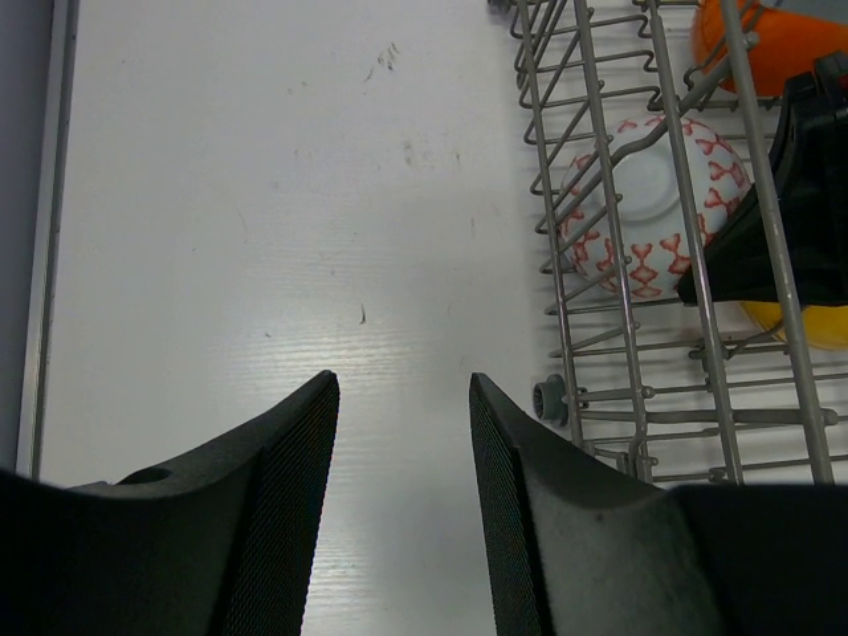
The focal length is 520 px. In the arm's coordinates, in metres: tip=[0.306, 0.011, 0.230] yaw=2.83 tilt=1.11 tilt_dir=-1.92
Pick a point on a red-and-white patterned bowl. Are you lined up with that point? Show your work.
Red-and-white patterned bowl: pixel (645, 182)
Where the gripper would land if it went straight down: (393, 417)
Offset right in the picture ≈ 0.136 m
Offset up in the picture ≈ 0.124 m
Picture right, in the arm's axes = (cos(yaw), sin(yaw)) = (cos(2.83), sin(2.83)) = (-0.952, 0.307)
Picture up, in the arm's axes = (-sin(yaw), cos(yaw)) = (-0.307, -0.952)
Move = offset right × picture right + offset up × picture up = 0.136 × (-0.952, 0.307) + 0.124 × (-0.307, -0.952) = (-0.168, -0.076) m
New position = tip + move = (0.306, 0.011) + (-0.168, -0.076) = (0.138, -0.065) m
Distance to move = √((-0.168)² + (-0.076)²) = 0.184 m
Lined up (within 0.02 m)? 0.184 ≥ 0.02, so no
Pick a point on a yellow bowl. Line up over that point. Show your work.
Yellow bowl: pixel (826, 323)
Where the gripper would land if it went straight down: (393, 417)
Offset right in the picture ≈ 0.248 m
Offset up in the picture ≈ 0.051 m
Picture right, in the arm's axes = (cos(yaw), sin(yaw)) = (cos(2.83), sin(2.83)) = (-0.952, 0.307)
Picture up, in the arm's axes = (-sin(yaw), cos(yaw)) = (-0.307, -0.952)
Move = offset right × picture right + offset up × picture up = 0.248 × (-0.952, 0.307) + 0.051 × (-0.307, -0.952) = (-0.252, 0.028) m
New position = tip + move = (0.306, 0.011) + (-0.252, 0.028) = (0.054, 0.039) m
Distance to move = √((-0.252)² + 0.028²) = 0.254 m
Already lined up (within 0.02 m)? 0.254 ≥ 0.02, so no
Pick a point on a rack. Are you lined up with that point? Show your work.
Rack: pixel (590, 62)
Where the gripper would land if it went straight down: (393, 417)
Offset right in the picture ≈ 0.089 m
Offset up in the picture ≈ 0.161 m
Picture right, in the arm's axes = (cos(yaw), sin(yaw)) = (cos(2.83), sin(2.83)) = (-0.952, 0.307)
Picture up, in the arm's axes = (-sin(yaw), cos(yaw)) = (-0.307, -0.952)
Move = offset right × picture right + offset up × picture up = 0.089 × (-0.952, 0.307) + 0.161 × (-0.307, -0.952) = (-0.134, -0.126) m
New position = tip + move = (0.306, 0.011) + (-0.134, -0.126) = (0.172, -0.115) m
Distance to move = √((-0.134)² + (-0.126)²) = 0.184 m
Lined up (within 0.02 m)? 0.184 ≥ 0.02, so no
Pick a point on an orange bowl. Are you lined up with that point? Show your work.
Orange bowl: pixel (793, 40)
Where the gripper would land if it went straight down: (393, 417)
Offset right in the picture ≈ 0.244 m
Offset up in the picture ≈ 0.230 m
Picture right, in the arm's axes = (cos(yaw), sin(yaw)) = (cos(2.83), sin(2.83)) = (-0.952, 0.307)
Picture up, in the arm's axes = (-sin(yaw), cos(yaw)) = (-0.307, -0.952)
Move = offset right × picture right + offset up × picture up = 0.244 × (-0.952, 0.307) + 0.230 × (-0.307, -0.952) = (-0.303, -0.144) m
New position = tip + move = (0.306, 0.011) + (-0.303, -0.144) = (0.003, -0.133) m
Distance to move = √((-0.303)² + (-0.144)²) = 0.335 m
Lined up (within 0.02 m)? 0.335 ≥ 0.02, so no
